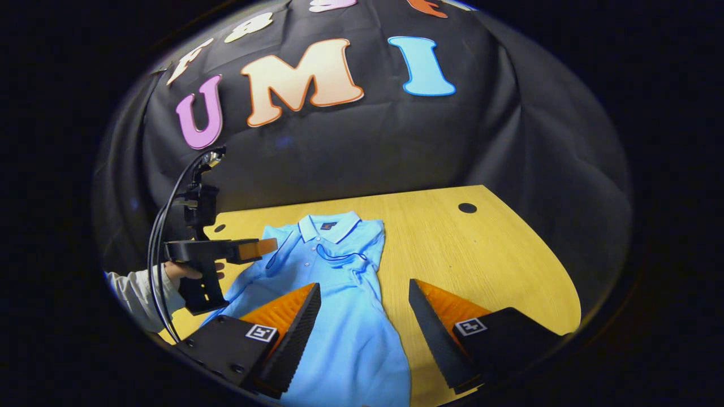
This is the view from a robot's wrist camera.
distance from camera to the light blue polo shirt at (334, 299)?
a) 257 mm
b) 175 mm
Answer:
a
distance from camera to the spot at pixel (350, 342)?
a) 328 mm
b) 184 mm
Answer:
b
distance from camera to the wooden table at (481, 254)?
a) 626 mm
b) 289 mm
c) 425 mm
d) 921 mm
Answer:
b
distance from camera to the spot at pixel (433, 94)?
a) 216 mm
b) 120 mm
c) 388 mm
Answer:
c
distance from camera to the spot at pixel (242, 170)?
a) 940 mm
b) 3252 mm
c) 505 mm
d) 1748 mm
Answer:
c
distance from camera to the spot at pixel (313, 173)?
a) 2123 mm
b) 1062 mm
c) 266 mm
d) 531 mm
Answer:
d
